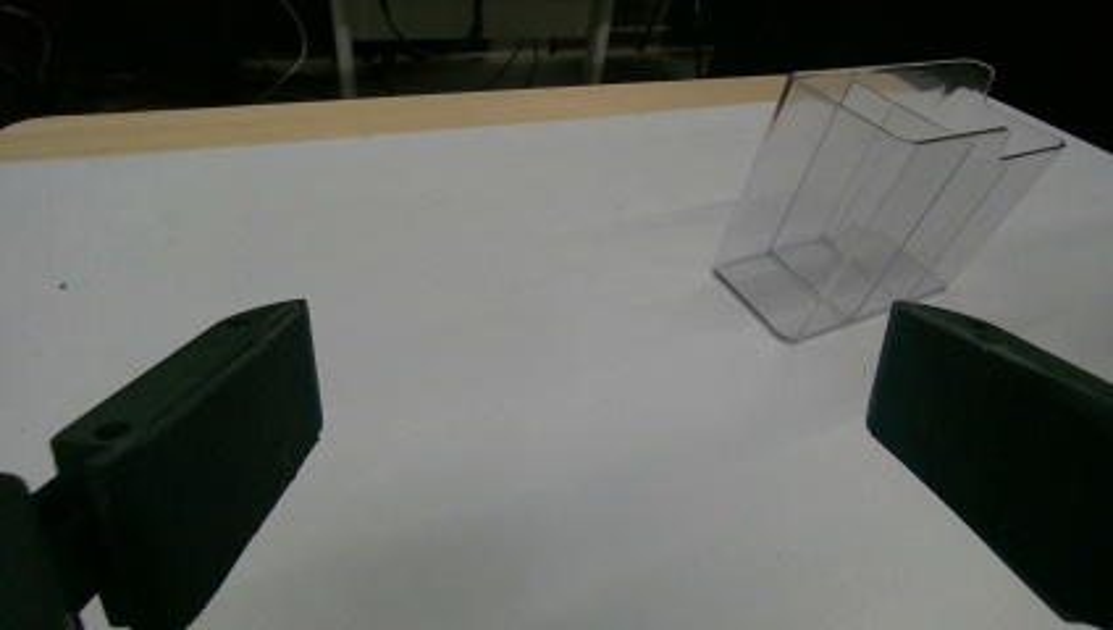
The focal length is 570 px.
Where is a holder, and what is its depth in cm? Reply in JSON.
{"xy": [878, 198], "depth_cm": 21.4}
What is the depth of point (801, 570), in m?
0.187
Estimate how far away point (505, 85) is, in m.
1.865
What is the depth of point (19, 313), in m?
0.221
